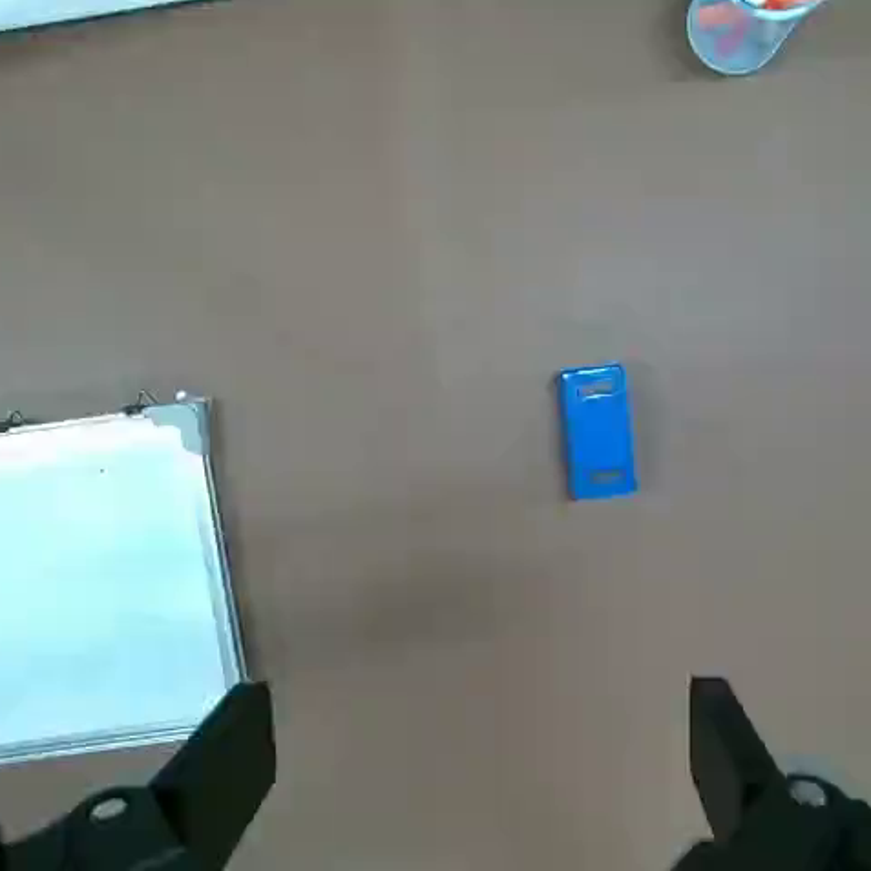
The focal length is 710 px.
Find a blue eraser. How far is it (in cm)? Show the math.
Position in the image: (594, 400)
Edge pixels: (590, 367), (604, 497)
Span in pixels = √((604 - 590)² + (497 - 367)²) = 131 px
True span ≈ 10.8 cm
Depth = focal length × true span / span in pixels = 710 × 10.8 / 131 = 58.5 cm
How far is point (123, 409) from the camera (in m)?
0.609
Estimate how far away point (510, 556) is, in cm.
62.1
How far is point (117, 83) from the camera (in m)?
0.597
